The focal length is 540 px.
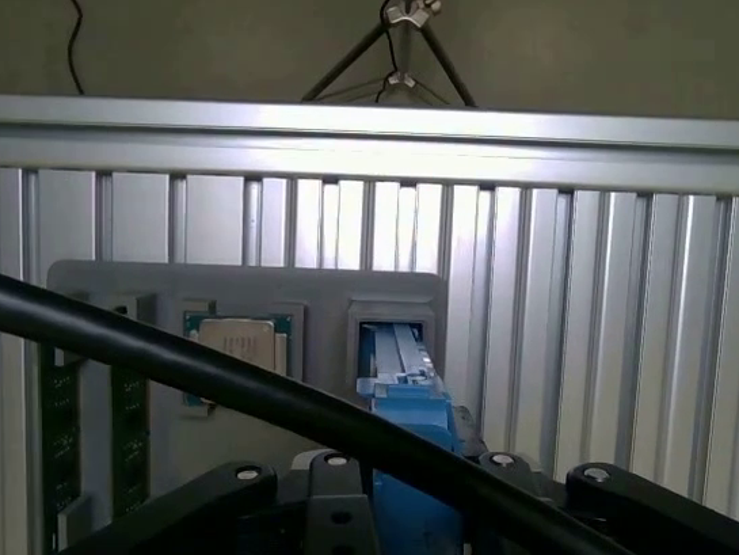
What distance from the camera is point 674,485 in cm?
28.0

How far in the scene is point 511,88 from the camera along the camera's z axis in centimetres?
112.9

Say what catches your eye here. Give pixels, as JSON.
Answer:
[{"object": "disk", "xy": [407, 415]}, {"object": "black cable", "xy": [204, 361]}]

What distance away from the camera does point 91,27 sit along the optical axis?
1.111 m

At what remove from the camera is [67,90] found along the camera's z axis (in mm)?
1113

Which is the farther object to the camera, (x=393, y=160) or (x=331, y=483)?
(x=393, y=160)

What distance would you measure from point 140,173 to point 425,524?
237 millimetres

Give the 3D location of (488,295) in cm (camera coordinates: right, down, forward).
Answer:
(6.2, 0.9, 27.7)

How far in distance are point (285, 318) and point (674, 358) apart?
0.203 metres

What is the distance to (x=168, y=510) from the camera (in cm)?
8.9

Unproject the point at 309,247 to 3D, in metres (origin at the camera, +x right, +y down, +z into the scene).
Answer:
(-0.031, -0.015, 0.277)

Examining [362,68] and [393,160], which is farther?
[362,68]

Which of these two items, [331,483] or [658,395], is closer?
[331,483]

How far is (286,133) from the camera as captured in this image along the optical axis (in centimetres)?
27.6

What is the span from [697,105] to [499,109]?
1.096 metres

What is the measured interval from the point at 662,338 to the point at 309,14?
1.046 m

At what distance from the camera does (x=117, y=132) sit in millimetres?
277

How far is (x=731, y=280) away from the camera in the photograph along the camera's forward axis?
274mm
